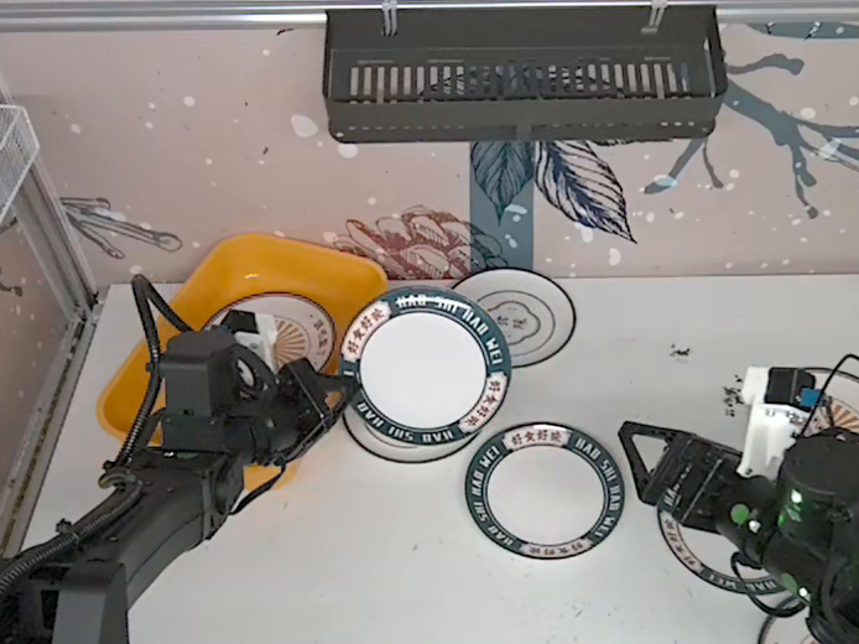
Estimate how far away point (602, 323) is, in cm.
119.2
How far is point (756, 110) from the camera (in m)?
1.073
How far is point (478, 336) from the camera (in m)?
0.958
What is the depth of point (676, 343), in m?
1.164
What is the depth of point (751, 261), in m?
1.246
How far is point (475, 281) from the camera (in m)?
1.225
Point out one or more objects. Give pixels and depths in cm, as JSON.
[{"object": "black hanging wire basket", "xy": [660, 73], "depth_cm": 95.7}]
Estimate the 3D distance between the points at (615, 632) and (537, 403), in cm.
30.3
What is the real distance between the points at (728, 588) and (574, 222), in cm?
52.0
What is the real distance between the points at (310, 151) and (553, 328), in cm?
38.1
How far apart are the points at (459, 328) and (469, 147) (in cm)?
27.9
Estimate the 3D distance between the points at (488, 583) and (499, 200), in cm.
49.6
